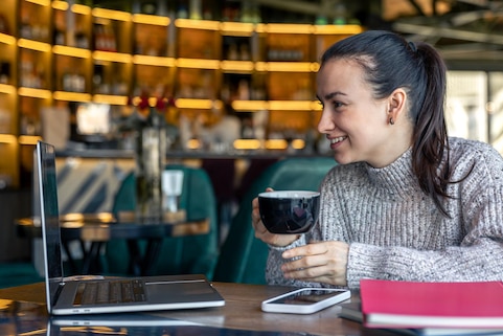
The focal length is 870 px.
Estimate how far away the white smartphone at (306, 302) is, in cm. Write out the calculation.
Edge pixels: (263, 301), (345, 300)
True size across the view ≈ 11.3 cm
Size in pixels = √((345 - 263)² + (301 - 300)²) = 82 px
Distance from the camera = focal length × true size / size in pixels = 870 × 11.3 / 82 = 119.9 cm
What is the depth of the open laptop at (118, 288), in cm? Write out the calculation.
Edge pixels: (45, 299), (224, 299)
True size across the view ≈ 25.8 cm
Size in pixels = 224 - 45 = 179 px
Distance from the camera = focal length × true size / size in pixels = 870 × 25.8 / 179 = 125.4 cm
